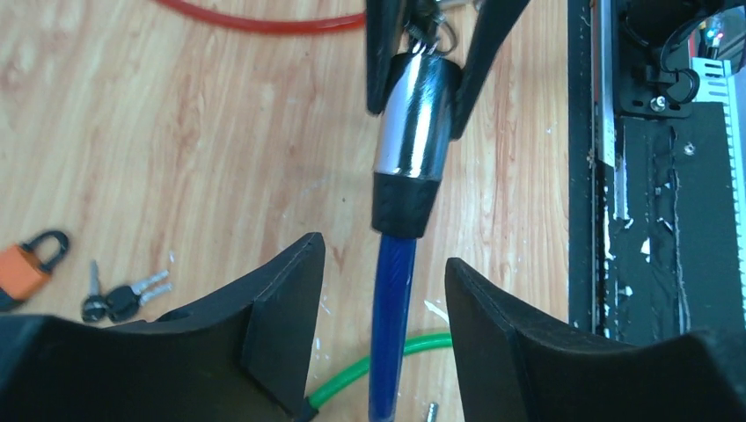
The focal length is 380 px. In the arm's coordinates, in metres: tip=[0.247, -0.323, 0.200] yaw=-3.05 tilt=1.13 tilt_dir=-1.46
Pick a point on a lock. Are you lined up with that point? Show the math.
Lock: at (24, 270)
Spot straight below the gripper: (377, 262)
Error right in the picture ≈ -0.304 m
Error up in the picture ≈ 0.010 m (as if seen from straight overhead; perspective puts the point's pixel below the landing spot)
Picture right, in the arm's axes = (cos(yaw), sin(yaw)) = (cos(-3.05), sin(-3.05)) = (-0.996, -0.091)
Picture up, in the arm's axes = (-sin(yaw), cos(yaw)) = (0.091, -0.996)
Move = error right * picture right + error up * picture up = -0.304 * (-0.996, -0.091) + 0.010 * (0.091, -0.996) = (0.304, 0.018) m
Goal = tip + move = (0.247, -0.323) + (0.304, 0.018) = (0.551, -0.305) m
Distance to move = sqrt(0.304^2 + 0.018^2) = 0.305 m
Lined up (within 0.02 m)? 0.305 >= 0.02, so no
